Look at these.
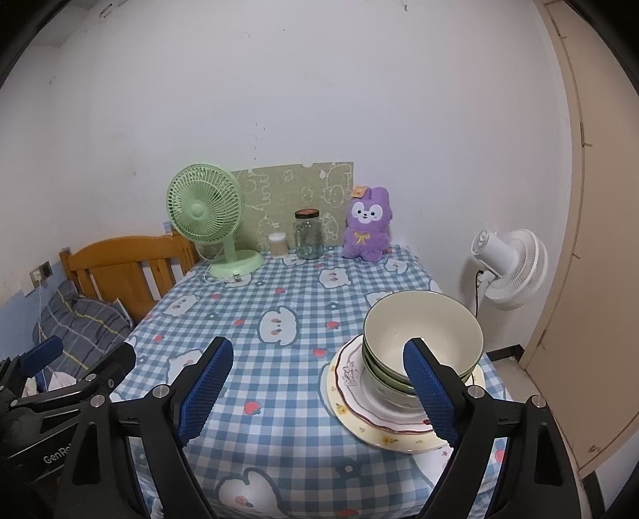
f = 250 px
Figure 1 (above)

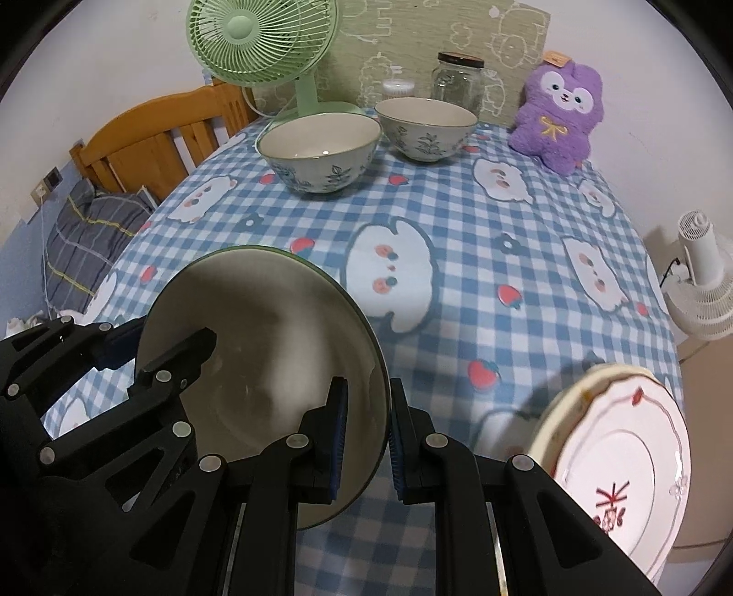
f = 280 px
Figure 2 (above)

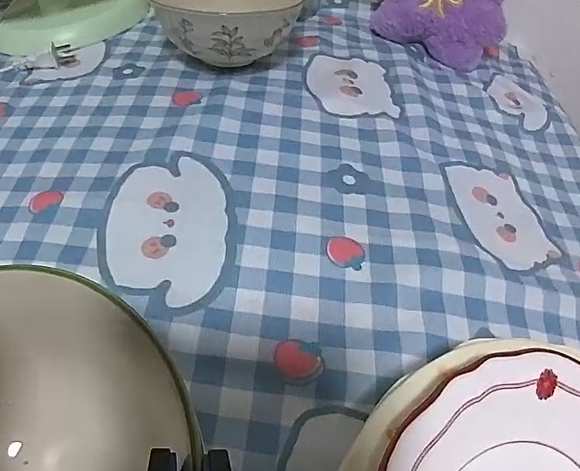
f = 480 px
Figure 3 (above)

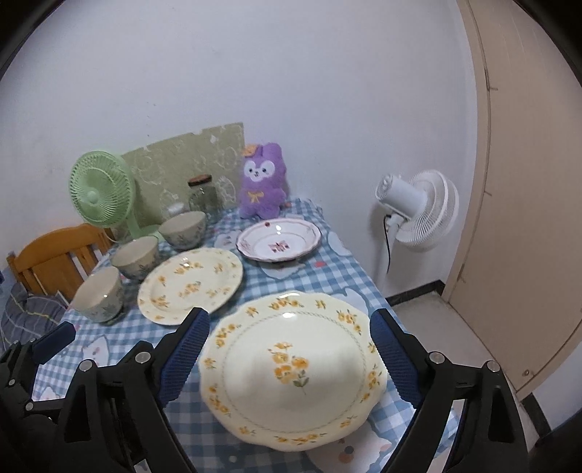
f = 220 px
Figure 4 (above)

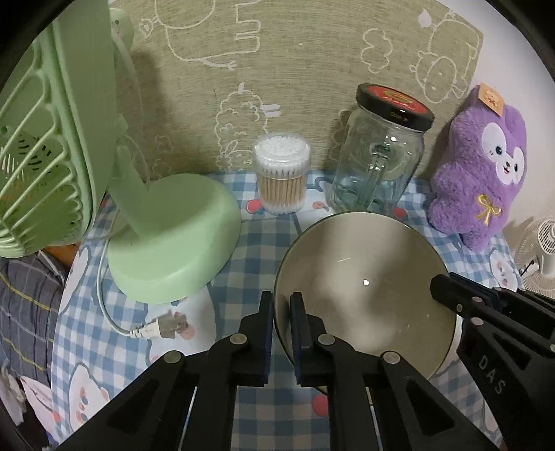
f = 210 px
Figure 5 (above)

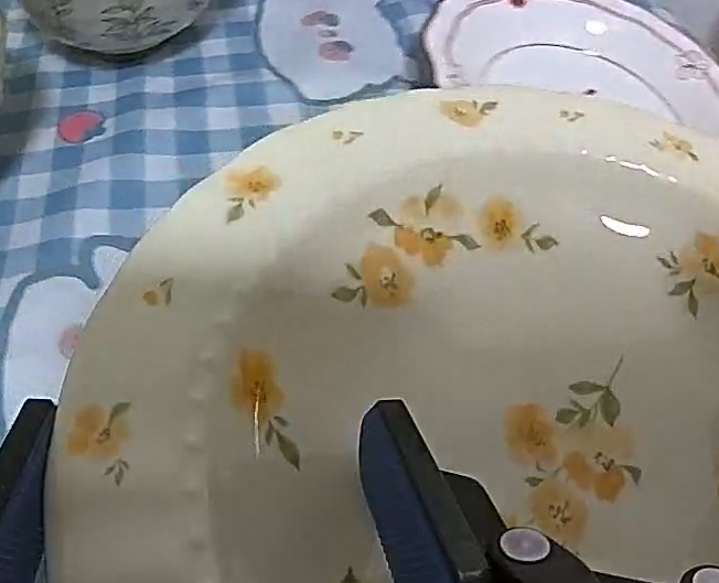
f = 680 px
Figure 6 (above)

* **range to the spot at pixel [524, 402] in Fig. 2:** 167 millimeters
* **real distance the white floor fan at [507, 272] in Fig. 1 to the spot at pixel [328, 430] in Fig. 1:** 722 millimeters
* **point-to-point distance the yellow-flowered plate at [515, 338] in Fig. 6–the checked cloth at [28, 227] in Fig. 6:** 199 millimeters
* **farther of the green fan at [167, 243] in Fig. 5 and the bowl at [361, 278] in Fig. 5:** the green fan
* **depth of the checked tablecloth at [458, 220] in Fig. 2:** 260 millimeters
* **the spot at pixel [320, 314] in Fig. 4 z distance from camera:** 295 millimeters
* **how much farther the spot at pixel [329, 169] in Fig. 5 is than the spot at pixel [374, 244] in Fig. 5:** 125 millimeters
